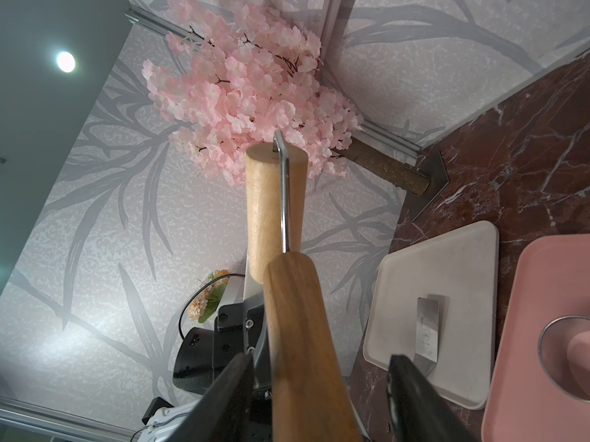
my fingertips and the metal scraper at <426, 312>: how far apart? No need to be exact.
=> 45 centimetres
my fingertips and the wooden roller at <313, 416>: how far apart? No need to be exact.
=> 2 centimetres
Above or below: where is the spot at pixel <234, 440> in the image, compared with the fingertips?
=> below
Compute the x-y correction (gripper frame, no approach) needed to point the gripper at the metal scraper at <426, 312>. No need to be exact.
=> right by 20 centimetres and down by 27 centimetres
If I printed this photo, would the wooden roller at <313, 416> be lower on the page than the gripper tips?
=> yes
